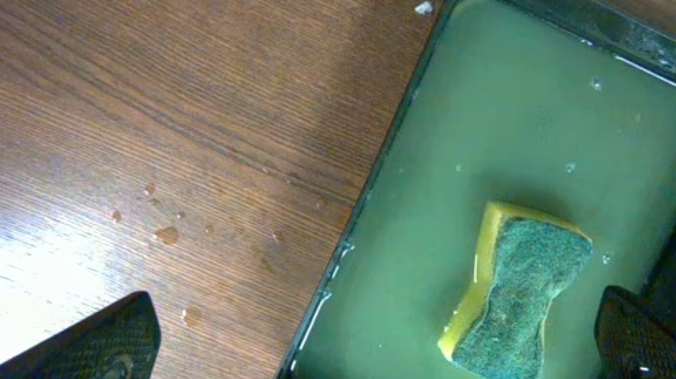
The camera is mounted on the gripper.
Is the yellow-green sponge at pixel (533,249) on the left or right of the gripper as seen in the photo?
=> Right
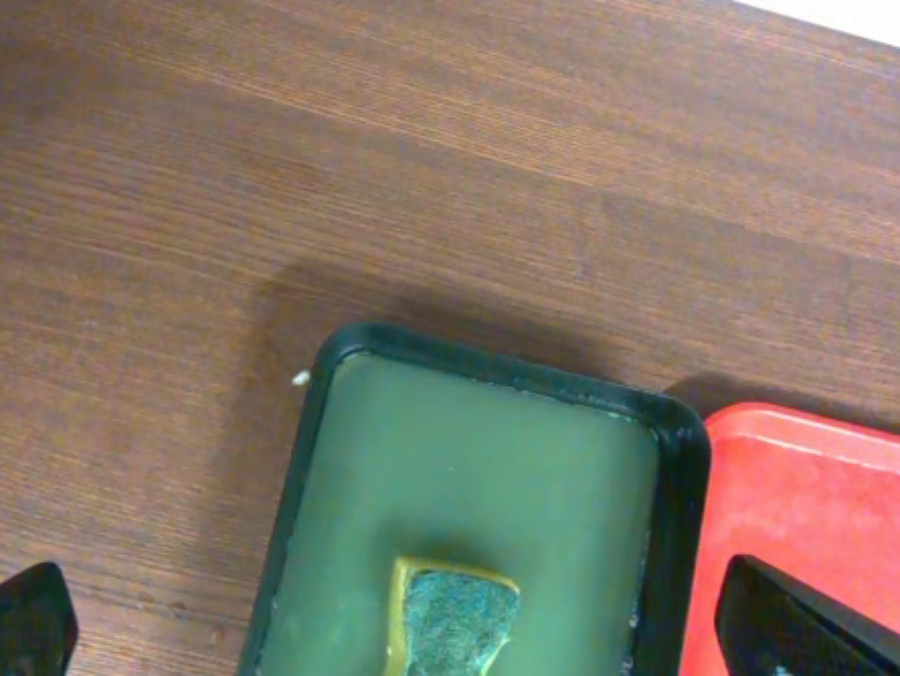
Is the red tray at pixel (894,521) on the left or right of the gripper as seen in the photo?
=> Right
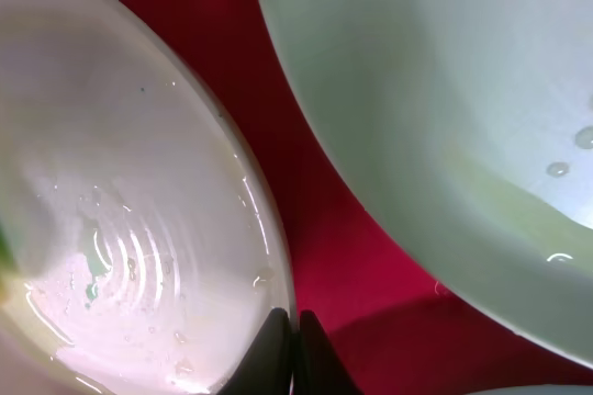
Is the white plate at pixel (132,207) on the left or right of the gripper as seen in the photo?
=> Left
